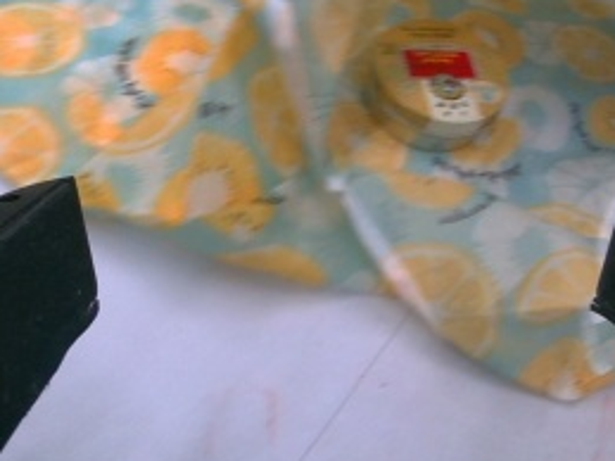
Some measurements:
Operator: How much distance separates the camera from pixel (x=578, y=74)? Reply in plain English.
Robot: That's 302 millimetres.
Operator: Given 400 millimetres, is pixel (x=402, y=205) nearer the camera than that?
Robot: Yes.
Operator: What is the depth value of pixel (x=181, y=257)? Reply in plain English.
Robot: It's roughly 216 millimetres from the lens.
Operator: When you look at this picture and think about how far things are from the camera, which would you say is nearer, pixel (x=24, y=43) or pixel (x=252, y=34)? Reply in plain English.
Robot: Pixel (x=252, y=34) is closer.
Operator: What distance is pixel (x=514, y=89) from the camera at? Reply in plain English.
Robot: 289 millimetres, roughly.
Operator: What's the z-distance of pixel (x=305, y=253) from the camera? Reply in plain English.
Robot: It's roughly 204 millimetres from the lens.
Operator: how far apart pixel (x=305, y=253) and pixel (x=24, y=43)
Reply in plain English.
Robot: Looks like 176 millimetres.
